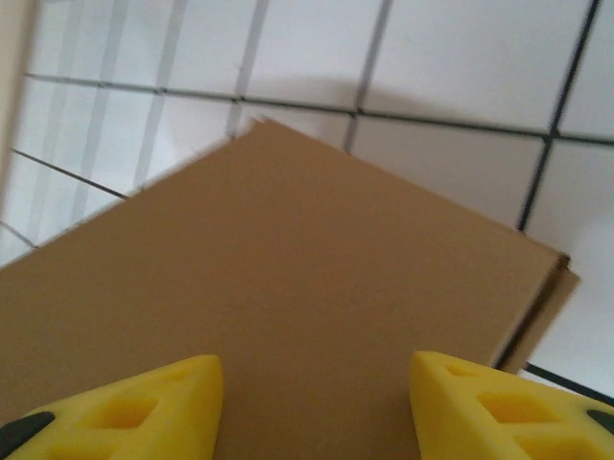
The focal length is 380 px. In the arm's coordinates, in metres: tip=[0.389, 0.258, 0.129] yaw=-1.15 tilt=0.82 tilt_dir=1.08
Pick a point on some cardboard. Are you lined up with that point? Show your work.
Cardboard: pixel (282, 258)
Where the gripper would land, going straight down: (341, 364)
Error right in the picture ≈ -0.029 m
Error up in the picture ≈ 0.031 m
Picture right, in the arm's axes = (cos(yaw), sin(yaw)) = (cos(-1.15), sin(-1.15)) = (0.408, -0.913)
Picture up, in the arm's axes = (-sin(yaw), cos(yaw)) = (0.913, 0.408)
Move = error right · picture right + error up · picture up = -0.029 · (0.408, -0.913) + 0.031 · (0.913, 0.408) = (0.016, 0.039) m
New position = tip + move = (0.389, 0.258) + (0.016, 0.039) = (0.405, 0.297) m
Distance to move = √(0.016² + 0.039²) = 0.042 m
Lined up (within 0.02 m)? 0.042 ≥ 0.02, so no
